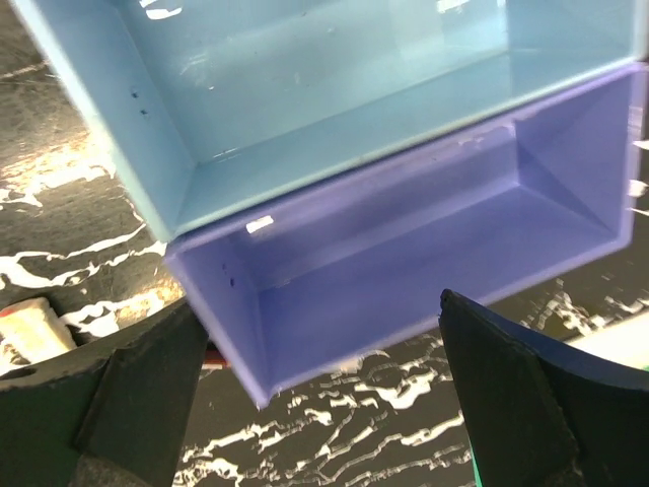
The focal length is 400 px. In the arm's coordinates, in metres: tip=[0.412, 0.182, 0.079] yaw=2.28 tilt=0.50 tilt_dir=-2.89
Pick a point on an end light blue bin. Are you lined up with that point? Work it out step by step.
End light blue bin: at (230, 103)
Going straight down, the gripper lands at: (296, 236)
Gap right in the picture ≈ -0.026 m
Gap up in the picture ≈ 0.066 m
Picture right, in the arm's axes = (cos(yaw), sin(yaw)) = (cos(2.28), sin(2.28)) = (-0.651, 0.759)
Picture up, in the arm's axes = (-sin(yaw), cos(yaw)) = (-0.759, -0.651)
Move = gap right × picture right + gap up × picture up = -0.026 × (-0.651, 0.759) + 0.066 × (-0.759, -0.651) = (-0.033, -0.063) m
New position = tip + move = (0.412, 0.182) + (-0.033, -0.063) = (0.379, 0.119) m
Length of the move = √((-0.033)² + (-0.063)²) = 0.071 m
Lined up (within 0.02 m)? 0.071 ≥ 0.02, so no
